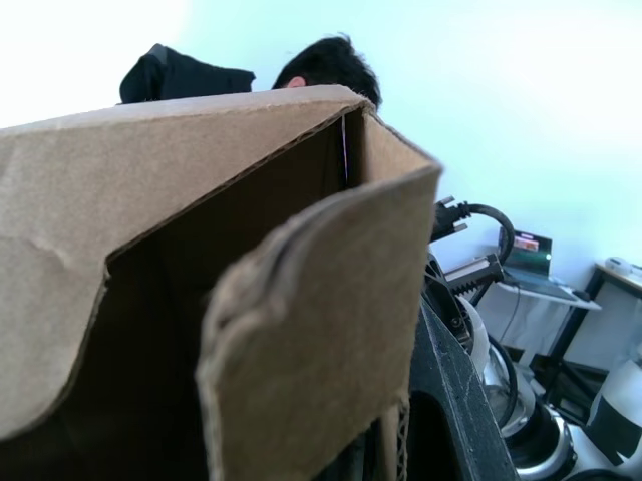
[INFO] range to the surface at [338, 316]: 68mm
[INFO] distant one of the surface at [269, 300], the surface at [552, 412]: the surface at [552, 412]
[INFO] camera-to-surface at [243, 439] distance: 64mm
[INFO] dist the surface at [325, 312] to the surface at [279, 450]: 26mm
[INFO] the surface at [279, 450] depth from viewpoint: 68mm
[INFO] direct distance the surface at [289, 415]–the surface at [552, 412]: 317mm
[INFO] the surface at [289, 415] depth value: 68mm
